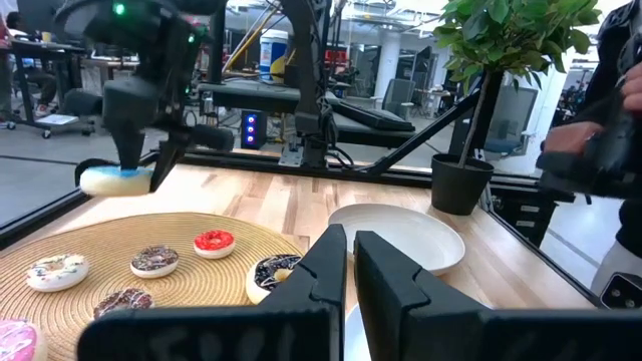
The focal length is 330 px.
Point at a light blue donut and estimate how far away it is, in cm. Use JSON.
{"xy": [114, 179], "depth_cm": 38.9}
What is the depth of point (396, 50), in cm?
448.6
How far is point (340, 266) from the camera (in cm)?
7.6
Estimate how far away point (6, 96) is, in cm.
370.3
